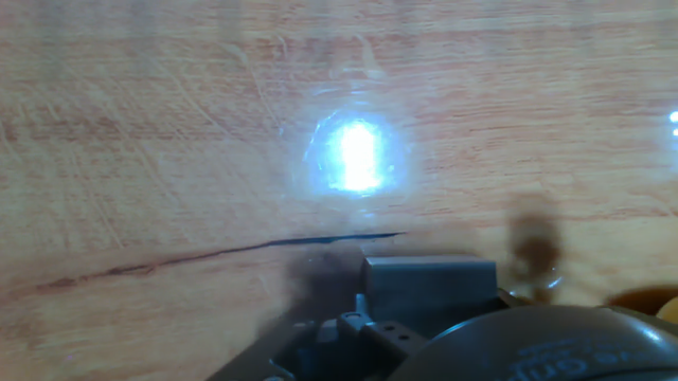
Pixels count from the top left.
How far does the spot at pixel <190, 92> lie from the point of view of this shot? Roughly is fine.
Answer:
About 244 millimetres.
Tell me the distance from the camera to the spot at pixel <616, 153>. Roughly is fine.
Answer:
Estimated at 249 millimetres.
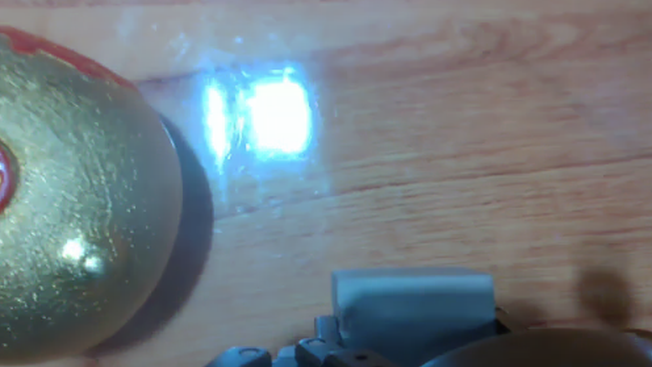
How far does the spot at pixel <38, 334> lie from the point of view of this shot? Roughly is fine.
Answer:
About 206 millimetres.
Tell me the distance from the camera to the spot at pixel <611, 112>. Roughly is fine.
Answer:
Estimated at 320 millimetres.
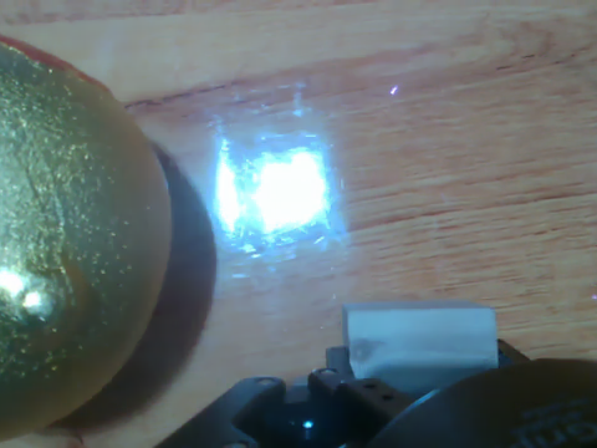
How far does the spot at pixel <218, 319> lie from the point of view of this shot? Roughly is fine.
Answer:
About 270 millimetres.
Tell me the distance from the camera to the spot at pixel <307, 187>. Roughly is fine.
Answer:
Estimated at 272 millimetres.
